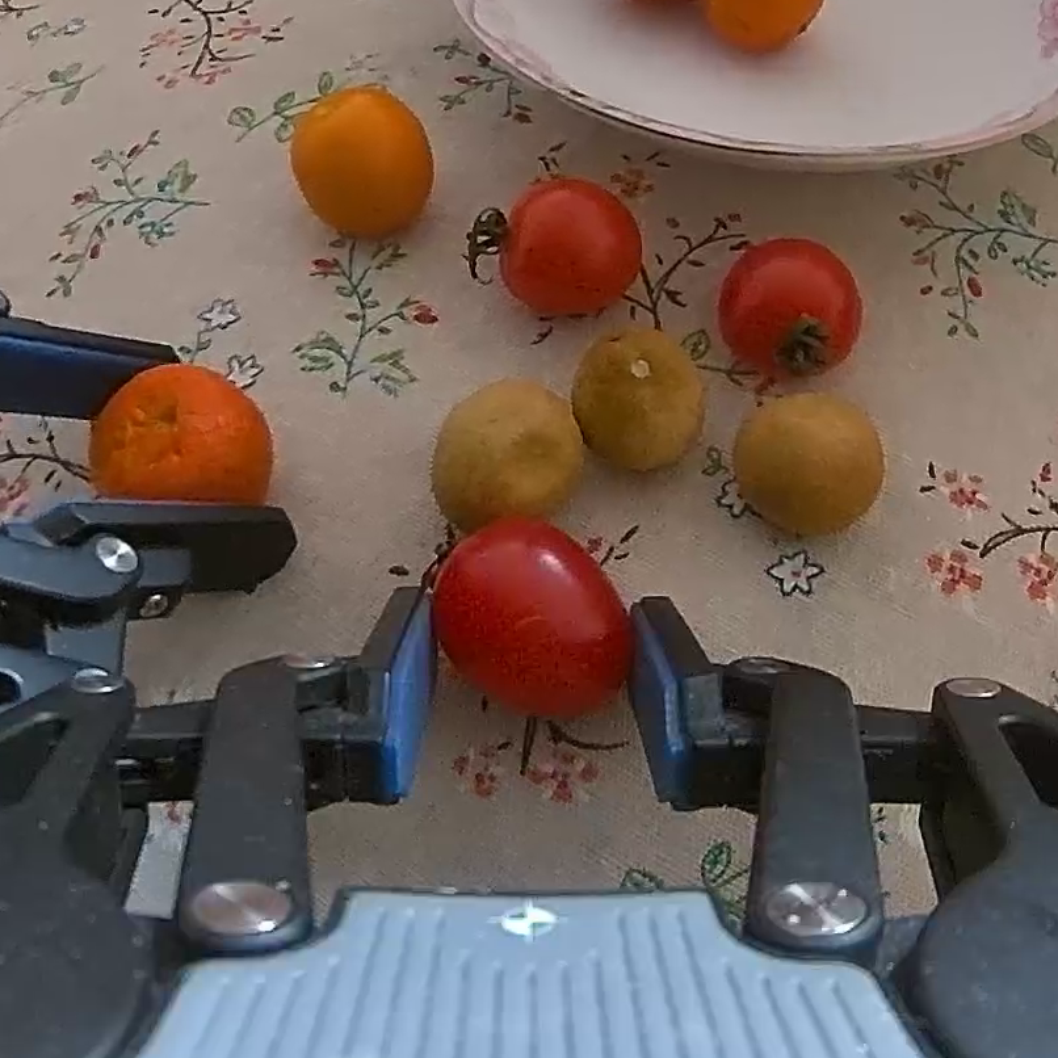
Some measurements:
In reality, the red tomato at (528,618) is 25 millimeters wide.
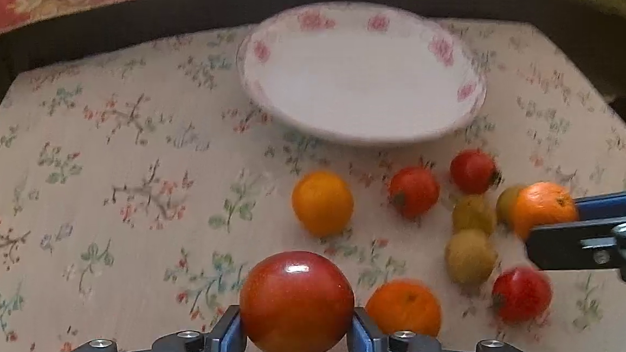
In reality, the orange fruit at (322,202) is 31 millimeters wide.
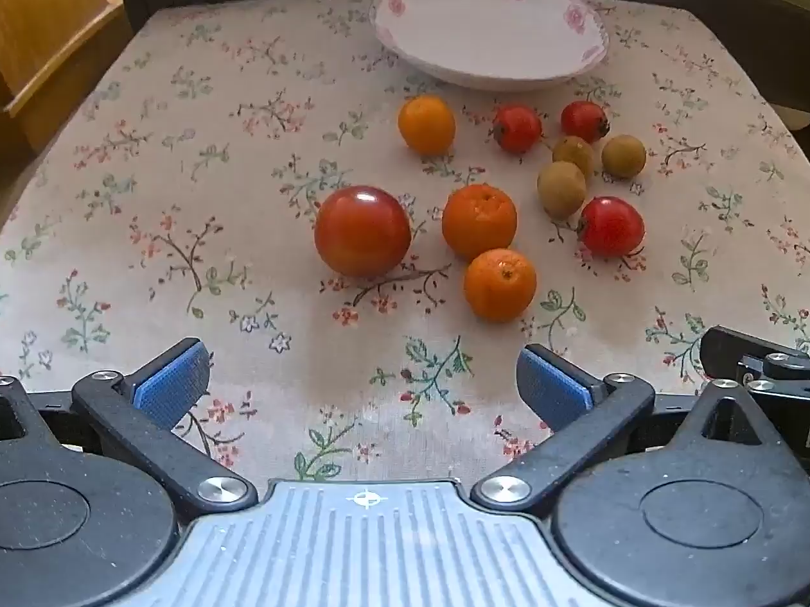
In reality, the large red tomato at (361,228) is 41 millimeters wide.
